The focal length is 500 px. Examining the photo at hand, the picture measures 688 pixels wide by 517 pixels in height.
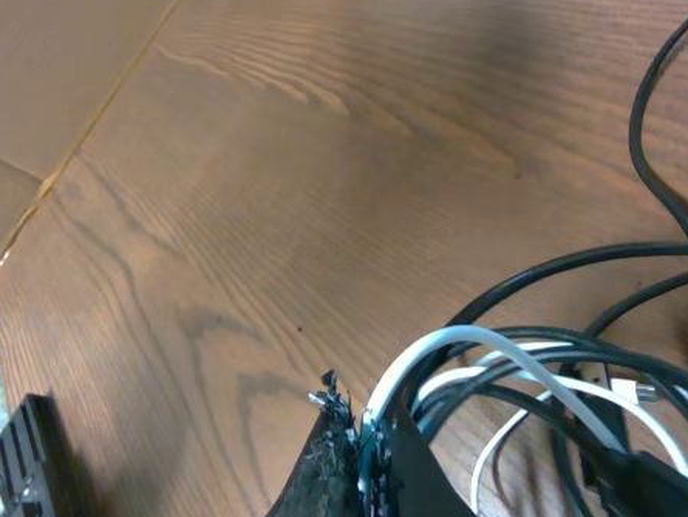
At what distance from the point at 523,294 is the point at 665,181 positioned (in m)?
0.087

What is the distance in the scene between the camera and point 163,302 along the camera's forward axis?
0.460 metres

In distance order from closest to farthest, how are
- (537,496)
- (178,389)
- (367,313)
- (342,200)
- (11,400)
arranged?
(537,496) → (367,313) → (342,200) → (178,389) → (11,400)

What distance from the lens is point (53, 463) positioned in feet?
1.434

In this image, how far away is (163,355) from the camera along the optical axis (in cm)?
42.8

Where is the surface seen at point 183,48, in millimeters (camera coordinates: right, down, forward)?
(-214, -279, 668)

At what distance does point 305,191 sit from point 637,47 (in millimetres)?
241

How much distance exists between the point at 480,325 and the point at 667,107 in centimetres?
14.8

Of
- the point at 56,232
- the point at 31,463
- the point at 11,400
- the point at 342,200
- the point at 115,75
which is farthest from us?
the point at 115,75

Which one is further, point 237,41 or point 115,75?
point 115,75

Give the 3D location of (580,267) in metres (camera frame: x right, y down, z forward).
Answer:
(0.119, 0.004, 0.249)

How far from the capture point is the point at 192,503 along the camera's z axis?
1.126ft

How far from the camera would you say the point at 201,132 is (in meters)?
0.544

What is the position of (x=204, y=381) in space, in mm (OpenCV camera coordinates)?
(-106, 94, 384)

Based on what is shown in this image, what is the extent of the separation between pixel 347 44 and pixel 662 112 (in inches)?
10.91

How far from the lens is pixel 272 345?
1.168 ft

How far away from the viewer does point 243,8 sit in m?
0.609

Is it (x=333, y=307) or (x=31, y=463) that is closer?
(x=333, y=307)

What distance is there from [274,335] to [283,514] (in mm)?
300

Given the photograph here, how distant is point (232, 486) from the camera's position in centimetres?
32.8

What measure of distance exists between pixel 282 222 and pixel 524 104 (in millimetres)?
199

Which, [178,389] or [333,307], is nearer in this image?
[333,307]

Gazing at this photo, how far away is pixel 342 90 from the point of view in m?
0.424
